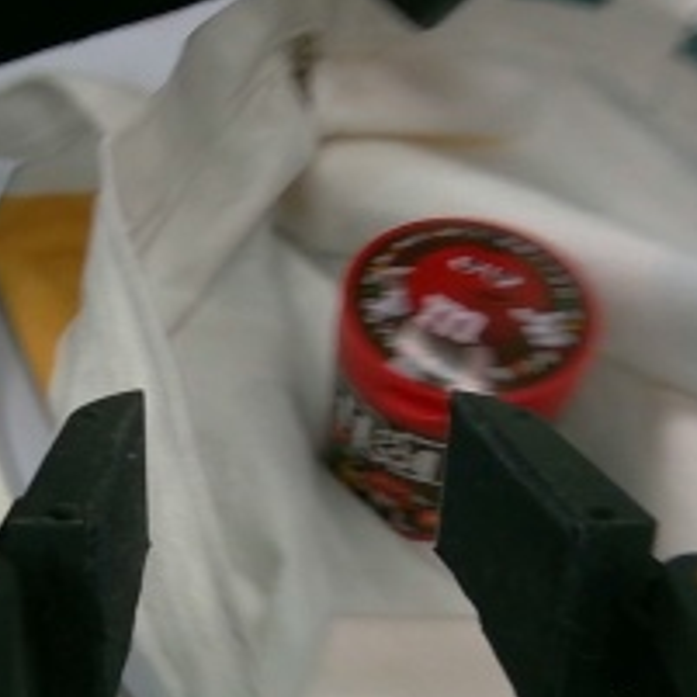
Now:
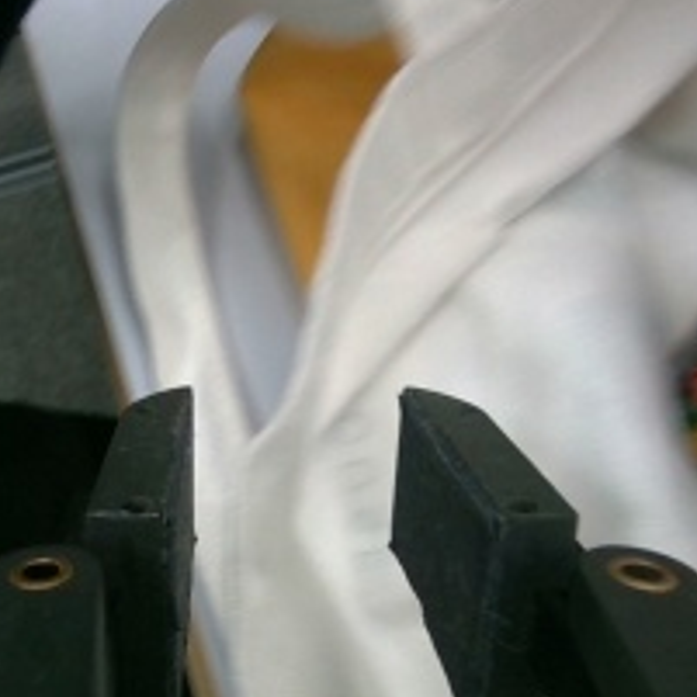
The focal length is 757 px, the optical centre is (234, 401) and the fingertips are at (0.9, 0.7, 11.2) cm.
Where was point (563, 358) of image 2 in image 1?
[236, 434]
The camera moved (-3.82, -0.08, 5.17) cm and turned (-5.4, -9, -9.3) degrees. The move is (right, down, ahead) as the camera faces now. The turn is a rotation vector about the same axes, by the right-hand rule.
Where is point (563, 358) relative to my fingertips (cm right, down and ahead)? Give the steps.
In image 1: (236, 434)
Lens distortion: small
With the camera's turn undone = (236, 434) rotated by (5.4, 9, 9.3) degrees = (356, 372)
Disparity in x = 356 - 563 = -207 px
Pixels from centre = 356 - 234 = 122 px
Depth = (focal length * move right - pixels from centre * move ahead) / disparity = (757 * (-3.82) - 122 * 5.17) / (-207) = (-2891.74 - 630.74) / (-207) = -3522.48 / (-207) = 17.0 cm
Right of the camera = (x - centre x) * depth / focal length = (563 - 234) * 17.0 / 757 = 7.4 cm
Down from the camera = (y - centre y) * depth / focal length = (358 - 401) * 17.0 / 757 = -1.0 cm
From the fingertips = (right, down, depth) - fingertips = (7.4, -1.0, 17.0) - (0.9, 0.7, 11.2) = (6.5, -1.7, 5.8) cm
Would closing now pinch that exact spot? no
